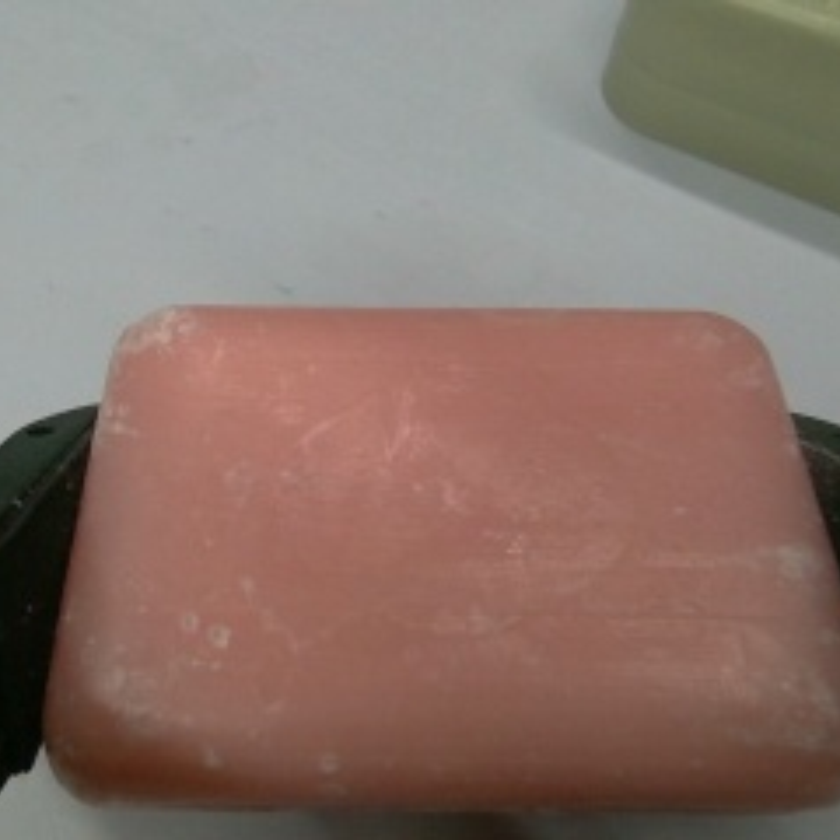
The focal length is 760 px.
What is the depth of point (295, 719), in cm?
6.3
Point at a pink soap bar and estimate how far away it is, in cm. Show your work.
Location: (456, 582)
Opposite edges: (75, 558), (831, 558)
Apparent size = 831 − 75 = 756 px
Physical size ≈ 7.2 cm
Depth = focal length × physical size ÷ apparent size = 760 × 7.2 ÷ 756 = 7.2 cm
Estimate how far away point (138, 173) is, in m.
0.173
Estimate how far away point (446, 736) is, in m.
0.063
